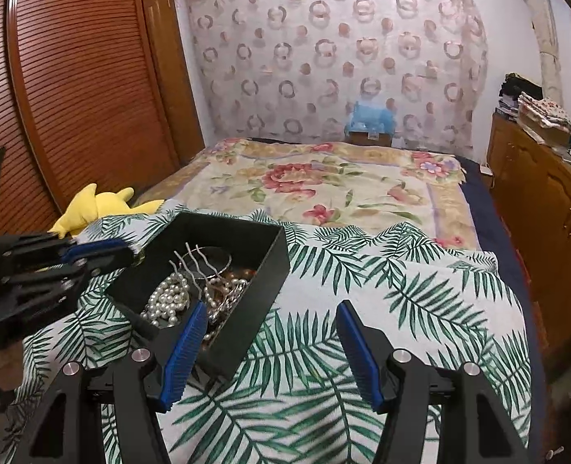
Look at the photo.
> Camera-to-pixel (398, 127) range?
About 166.9cm
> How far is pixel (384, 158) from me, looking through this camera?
About 111.7cm
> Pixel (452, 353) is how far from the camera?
About 16.2cm
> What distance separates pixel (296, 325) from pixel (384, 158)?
About 110.9cm
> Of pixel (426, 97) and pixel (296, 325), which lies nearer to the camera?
Pixel (296, 325)
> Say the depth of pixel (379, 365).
About 7.3cm
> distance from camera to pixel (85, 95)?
About 68.0cm
